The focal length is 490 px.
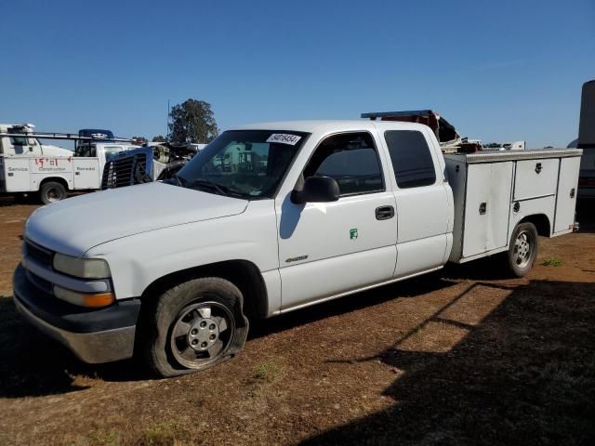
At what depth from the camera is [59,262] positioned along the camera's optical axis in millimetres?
3236

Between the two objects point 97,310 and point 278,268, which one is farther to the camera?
point 278,268

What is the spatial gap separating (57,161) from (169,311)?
13.6 meters

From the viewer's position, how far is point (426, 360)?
3.94 m

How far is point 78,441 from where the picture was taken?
2.84 m

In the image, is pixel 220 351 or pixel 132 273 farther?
pixel 220 351

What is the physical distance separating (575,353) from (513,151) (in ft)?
8.60

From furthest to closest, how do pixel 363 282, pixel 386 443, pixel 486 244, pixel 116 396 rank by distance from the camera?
pixel 486 244, pixel 363 282, pixel 116 396, pixel 386 443

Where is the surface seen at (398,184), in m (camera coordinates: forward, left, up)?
(4.64, -0.95, 0.36)

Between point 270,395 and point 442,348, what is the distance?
161cm

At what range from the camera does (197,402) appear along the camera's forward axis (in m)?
3.27

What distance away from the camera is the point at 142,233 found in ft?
10.7

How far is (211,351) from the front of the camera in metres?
3.76

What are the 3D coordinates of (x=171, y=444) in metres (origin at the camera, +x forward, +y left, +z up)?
(2.81, 0.72, -1.26)

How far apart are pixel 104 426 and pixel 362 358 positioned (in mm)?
1959

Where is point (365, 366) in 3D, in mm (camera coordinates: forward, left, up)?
(3826, -530, -1113)

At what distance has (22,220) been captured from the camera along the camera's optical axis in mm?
12391

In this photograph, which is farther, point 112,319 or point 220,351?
point 220,351

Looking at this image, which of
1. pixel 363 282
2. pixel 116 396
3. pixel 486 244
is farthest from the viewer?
pixel 486 244

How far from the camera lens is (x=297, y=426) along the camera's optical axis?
9.93ft

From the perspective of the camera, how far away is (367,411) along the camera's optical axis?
3.19m

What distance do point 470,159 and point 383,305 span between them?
1797 millimetres

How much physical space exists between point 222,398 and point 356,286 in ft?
5.39
